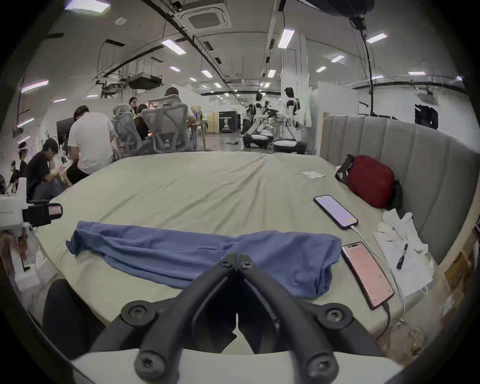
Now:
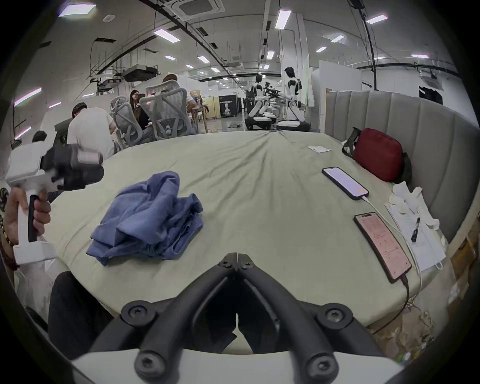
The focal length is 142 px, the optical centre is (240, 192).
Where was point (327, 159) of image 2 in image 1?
[320, 186]
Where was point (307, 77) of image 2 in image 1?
[306, 97]
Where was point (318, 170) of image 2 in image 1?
[310, 199]
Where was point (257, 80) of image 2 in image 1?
[257, 98]
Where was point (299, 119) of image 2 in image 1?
[295, 138]
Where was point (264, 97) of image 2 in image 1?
[263, 116]
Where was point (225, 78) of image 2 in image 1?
[226, 93]
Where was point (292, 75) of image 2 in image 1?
[292, 95]
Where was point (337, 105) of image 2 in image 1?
[333, 130]
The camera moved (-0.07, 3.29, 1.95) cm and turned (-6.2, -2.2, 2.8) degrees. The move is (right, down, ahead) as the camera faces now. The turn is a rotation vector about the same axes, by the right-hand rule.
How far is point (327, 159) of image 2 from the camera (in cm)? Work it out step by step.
Same point in image 1: (320, 186)
Lens distortion: too large to triangulate
Depth ~ 49.8 cm
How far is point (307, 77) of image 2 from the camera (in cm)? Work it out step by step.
Same point in image 1: (306, 97)
Lens distortion: too large to triangulate
Depth ~ 254.5 cm
